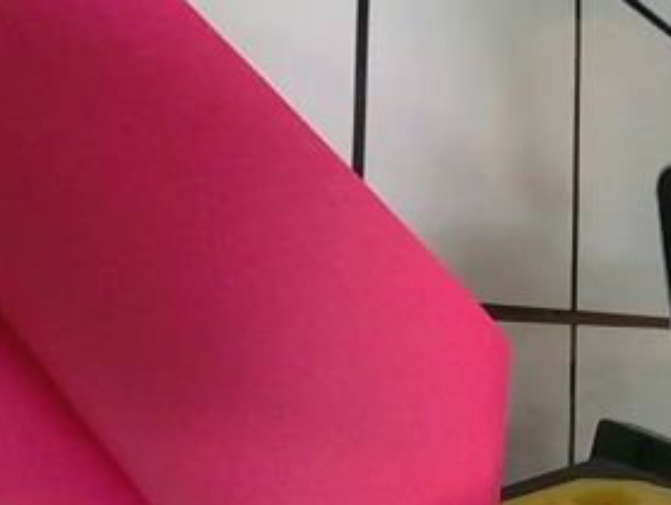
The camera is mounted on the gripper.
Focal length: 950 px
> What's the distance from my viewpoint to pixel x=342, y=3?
approximately 179 mm
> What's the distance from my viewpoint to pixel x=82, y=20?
approximately 113 mm
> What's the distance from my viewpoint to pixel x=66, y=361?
approximately 119 mm
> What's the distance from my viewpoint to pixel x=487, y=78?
approximately 223 mm
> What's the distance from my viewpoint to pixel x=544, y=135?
approximately 246 mm
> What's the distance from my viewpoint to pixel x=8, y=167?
approximately 113 mm
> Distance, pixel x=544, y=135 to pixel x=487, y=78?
approximately 31 mm
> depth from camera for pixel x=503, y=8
approximately 230 mm
